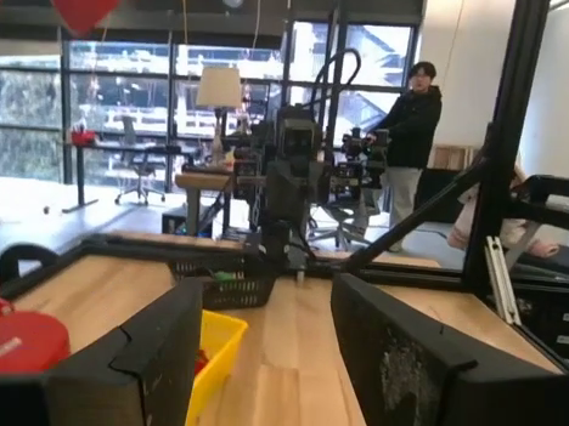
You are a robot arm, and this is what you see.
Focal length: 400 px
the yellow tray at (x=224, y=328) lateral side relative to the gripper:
Left.
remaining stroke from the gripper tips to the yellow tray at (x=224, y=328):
26.8 centimeters.
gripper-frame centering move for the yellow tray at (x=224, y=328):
Left by 2.4 centimeters, down by 20.0 centimeters.
